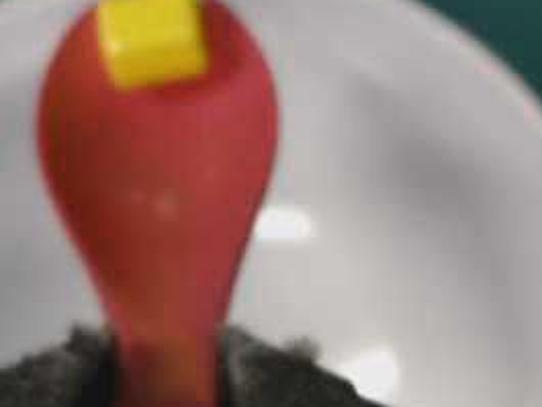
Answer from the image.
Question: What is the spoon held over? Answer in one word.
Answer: Dish

Question: Camera distance of the white bowl at pixel <463, 264>? I need it in centimetres.
Answer: 27

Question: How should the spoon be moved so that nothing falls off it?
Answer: Slowly, keeping it level

Question: Estimate depth: the spot at <383, 43>. I need it in centimetres.
Answer: 25

Question: how far away is the spot at <15, 211> from the camera in this shot
I need it in centimetres.
Answer: 27

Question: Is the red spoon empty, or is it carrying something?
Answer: It is carrying something.

